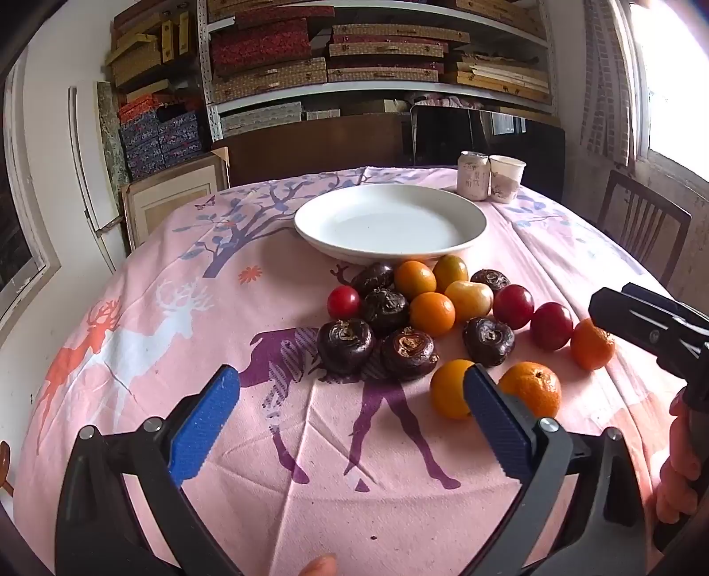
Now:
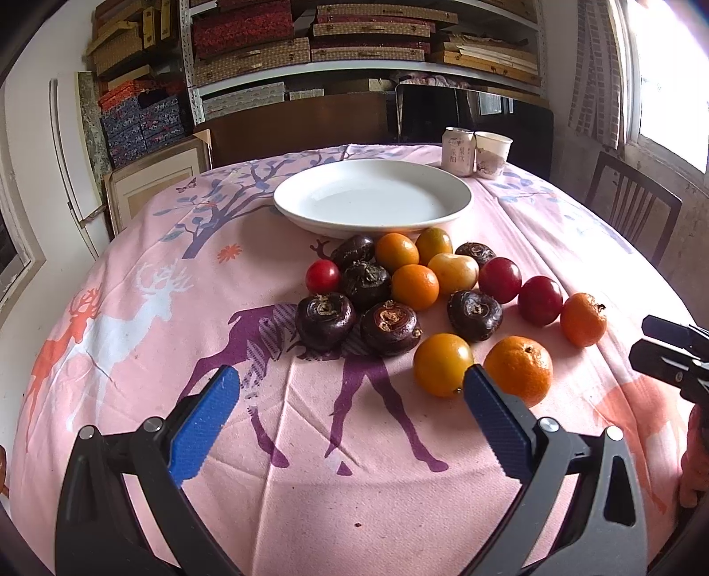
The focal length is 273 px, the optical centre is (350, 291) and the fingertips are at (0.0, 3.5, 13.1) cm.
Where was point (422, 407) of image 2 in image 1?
[437, 429]
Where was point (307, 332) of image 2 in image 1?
[329, 356]
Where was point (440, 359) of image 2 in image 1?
[455, 383]
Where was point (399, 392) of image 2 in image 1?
[416, 415]
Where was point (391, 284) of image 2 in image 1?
[410, 311]
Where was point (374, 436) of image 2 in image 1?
[391, 455]
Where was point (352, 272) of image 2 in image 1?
[373, 299]
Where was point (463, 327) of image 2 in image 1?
[477, 353]
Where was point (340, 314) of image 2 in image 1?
[361, 340]
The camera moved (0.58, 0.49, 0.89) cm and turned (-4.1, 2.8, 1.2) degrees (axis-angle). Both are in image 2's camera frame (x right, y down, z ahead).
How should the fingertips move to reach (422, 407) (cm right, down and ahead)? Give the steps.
In image 1: (437, 429)
Lens distortion: too large to triangulate
Estimated depth ≈ 14.9 cm
Right of the camera ≈ 4.3 cm
Down from the camera ≈ 6.9 cm
From the fingertips = (right, down, depth) − fingertips = (4.3, 6.9, 14.9) − (0.0, 3.5, 13.1) = (4.3, 3.4, 1.8) cm
Between the fingers? no
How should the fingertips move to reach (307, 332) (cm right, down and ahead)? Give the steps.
In image 1: (329, 356)
Lens distortion: small
Without the rotation = (329, 356) rotated by (4.1, -2.8, -1.2) degrees = (317, 336)
Parallax in x = 317 − 307 = 10 px
Pixels from centre = 317 − 350 = -33 px
Depth = (focal length × move right − pixels from centre × move ahead) ÷ parallax = (273 × 0.58 − (-33) × 0.89) ÷ 10 = (158.34 − (-29.37)) ÷ 10 = 187.71 ÷ 10 = 18.8 cm
Right of the camera = (x − centre x) × depth ÷ focal length = (307 − 350) × 18.8 ÷ 273 = -3.0 cm
Down from the camera = (y − centre y) × depth ÷ focal length = (332 − 291) × 18.8 ÷ 273 = 2.8 cm
From the fingertips = (right, down, depth) − fingertips = (-3.0, 2.8, 18.8) − (0.0, 3.5, 13.1) = (-3.0, -0.7, 5.7) cm
Between the fingers? no
